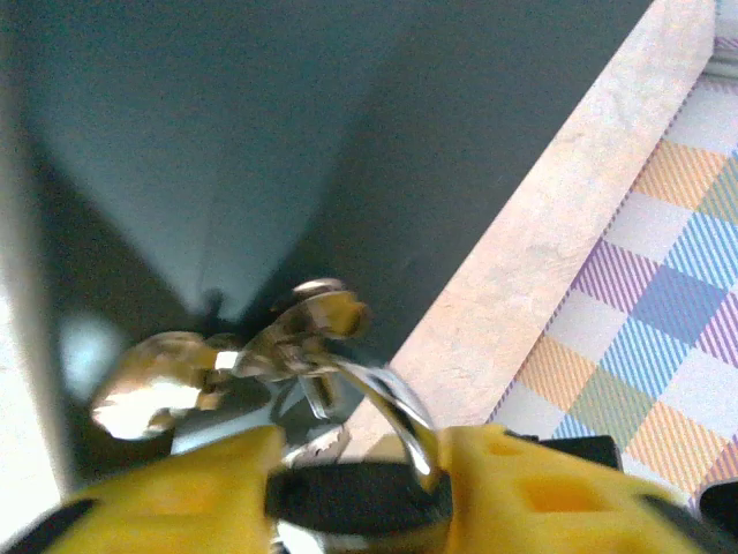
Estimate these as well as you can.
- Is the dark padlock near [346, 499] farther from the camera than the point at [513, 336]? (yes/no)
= No
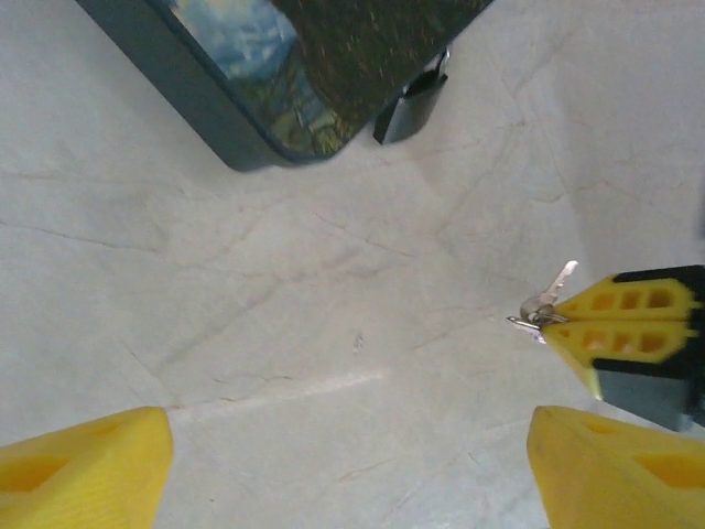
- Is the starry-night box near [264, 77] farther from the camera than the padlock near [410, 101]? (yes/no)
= No
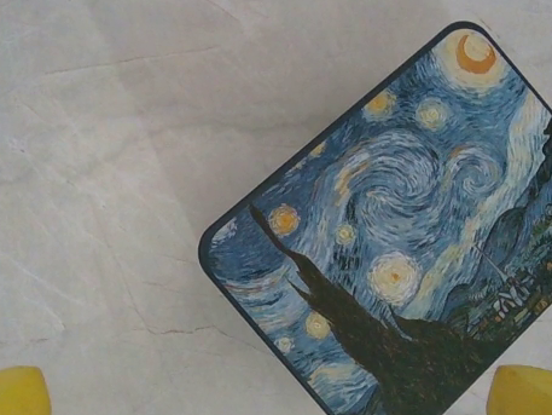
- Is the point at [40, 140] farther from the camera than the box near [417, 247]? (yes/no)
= Yes
